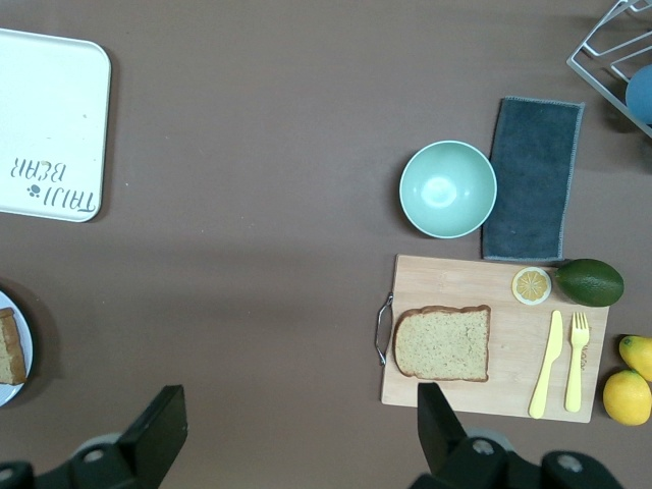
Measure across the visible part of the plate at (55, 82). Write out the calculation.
Real size ≈ 26.6 cm
Opposite edges: (55, 37), (55, 218)
Size in the image = 218 - 37 = 181 px
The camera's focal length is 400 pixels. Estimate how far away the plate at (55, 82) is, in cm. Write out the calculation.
Distance = focal length × real size / size in the image = 400 × 26.6 / 181 = 58.8 cm
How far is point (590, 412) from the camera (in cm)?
61.2
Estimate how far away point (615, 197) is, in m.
0.584
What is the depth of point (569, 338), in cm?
59.9
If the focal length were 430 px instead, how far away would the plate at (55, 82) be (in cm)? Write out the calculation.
Distance = focal length × real size / size in the image = 430 × 26.6 / 181 = 63.2 cm
